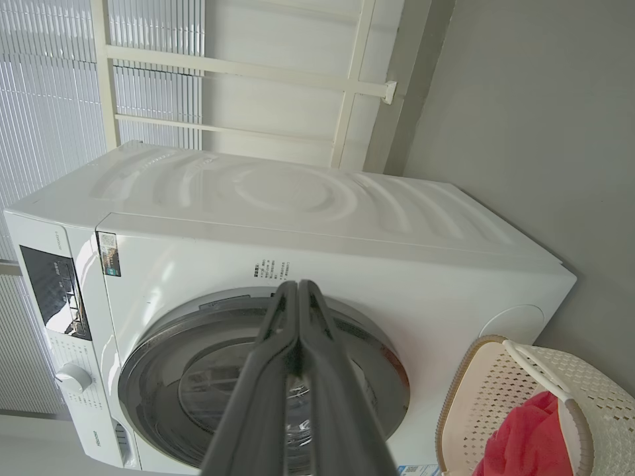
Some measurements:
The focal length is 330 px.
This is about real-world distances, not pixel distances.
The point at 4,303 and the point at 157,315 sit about 6.4 feet from each other.
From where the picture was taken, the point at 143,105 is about 4.2 feet away.
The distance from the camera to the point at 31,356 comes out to 5.9 feet.
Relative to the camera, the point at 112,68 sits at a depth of 3.8 feet.
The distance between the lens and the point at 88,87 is 4.2 feet.
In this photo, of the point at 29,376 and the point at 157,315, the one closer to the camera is the point at 157,315.
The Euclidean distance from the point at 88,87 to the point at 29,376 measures 6.1 feet.
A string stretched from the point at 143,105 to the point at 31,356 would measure 5.7 feet.
